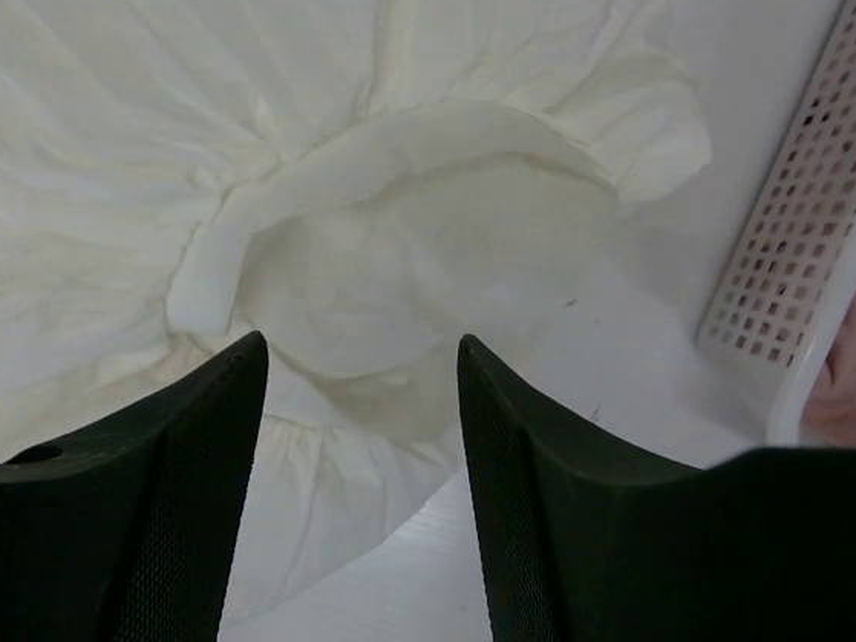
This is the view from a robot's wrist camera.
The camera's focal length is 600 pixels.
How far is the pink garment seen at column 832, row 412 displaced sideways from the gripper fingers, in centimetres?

22.6 centimetres right to line up with the pink garment seen at column 832, row 412.

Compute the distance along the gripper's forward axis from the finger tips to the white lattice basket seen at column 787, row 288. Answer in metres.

0.097 metres forward.

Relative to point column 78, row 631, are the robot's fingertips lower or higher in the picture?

The robot's fingertips are higher in the picture.

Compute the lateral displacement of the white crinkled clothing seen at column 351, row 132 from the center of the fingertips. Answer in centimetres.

It comes to 1.1 centimetres left.

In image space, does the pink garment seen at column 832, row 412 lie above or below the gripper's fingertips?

In the image, the pink garment seen at column 832, row 412 is below the gripper's fingertips.

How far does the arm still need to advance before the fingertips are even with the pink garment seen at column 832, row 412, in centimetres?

Roughly 5.5 centimetres.

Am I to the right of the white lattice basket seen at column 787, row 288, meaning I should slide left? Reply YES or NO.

NO

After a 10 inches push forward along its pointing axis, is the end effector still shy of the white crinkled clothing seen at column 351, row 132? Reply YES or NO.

NO

